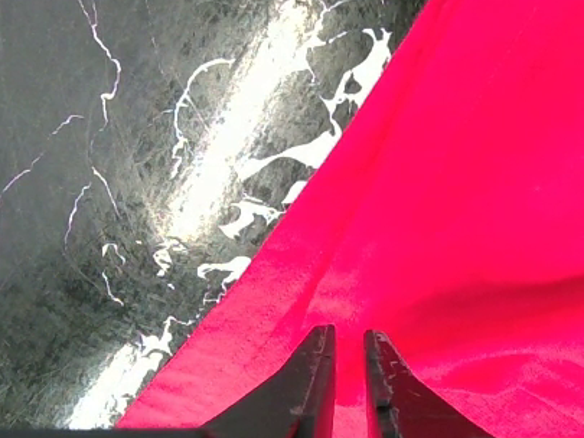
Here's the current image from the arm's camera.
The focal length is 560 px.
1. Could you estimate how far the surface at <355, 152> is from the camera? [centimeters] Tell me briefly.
The distance between the lens and the surface at <355, 152> is 16.1 cm.
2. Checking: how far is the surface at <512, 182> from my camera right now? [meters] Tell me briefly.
The distance between the lens and the surface at <512, 182> is 0.149 m.
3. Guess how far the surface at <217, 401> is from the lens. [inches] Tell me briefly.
From the lens, the surface at <217, 401> is about 8.0 in away.
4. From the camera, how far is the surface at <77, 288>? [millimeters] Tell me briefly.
The surface at <77, 288> has a depth from the camera of 200 mm.
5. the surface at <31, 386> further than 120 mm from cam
Yes.
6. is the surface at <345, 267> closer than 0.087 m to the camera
No.
